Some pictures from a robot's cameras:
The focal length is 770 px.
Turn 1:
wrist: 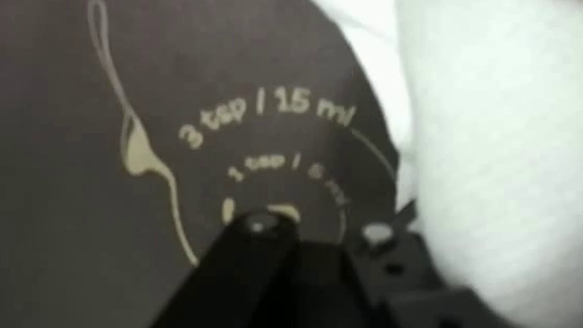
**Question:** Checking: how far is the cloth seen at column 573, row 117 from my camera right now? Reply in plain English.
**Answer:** About 11 centimeters from the camera.

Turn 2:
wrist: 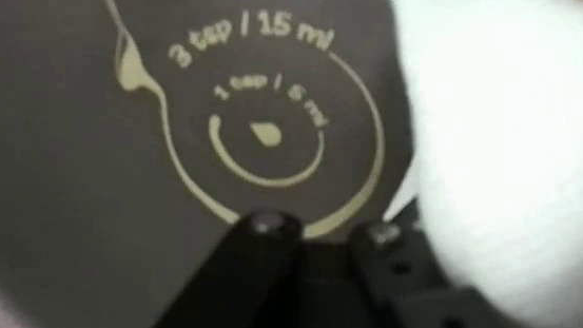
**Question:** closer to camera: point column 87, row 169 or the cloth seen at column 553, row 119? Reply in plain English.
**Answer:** Pretty sure it's the cloth seen at column 553, row 119.

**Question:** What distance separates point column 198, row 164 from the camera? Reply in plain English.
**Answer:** Estimated at 20 centimeters.

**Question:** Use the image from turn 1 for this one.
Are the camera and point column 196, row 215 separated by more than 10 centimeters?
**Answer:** Yep.

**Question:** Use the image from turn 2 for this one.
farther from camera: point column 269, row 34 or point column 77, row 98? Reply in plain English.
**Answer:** I think point column 77, row 98.

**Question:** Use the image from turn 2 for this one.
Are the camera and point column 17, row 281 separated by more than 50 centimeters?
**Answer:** Nope.

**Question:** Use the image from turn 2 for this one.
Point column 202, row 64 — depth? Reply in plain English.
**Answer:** 18 centimeters, roughly.

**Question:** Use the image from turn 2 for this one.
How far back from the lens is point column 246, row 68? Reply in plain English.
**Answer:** Roughly 18 centimeters.

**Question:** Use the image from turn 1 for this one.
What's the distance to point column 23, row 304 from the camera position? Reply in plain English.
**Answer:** Close to 22 centimeters.

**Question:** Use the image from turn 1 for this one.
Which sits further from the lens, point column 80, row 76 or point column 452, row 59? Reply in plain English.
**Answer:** Point column 80, row 76, it's more distant.

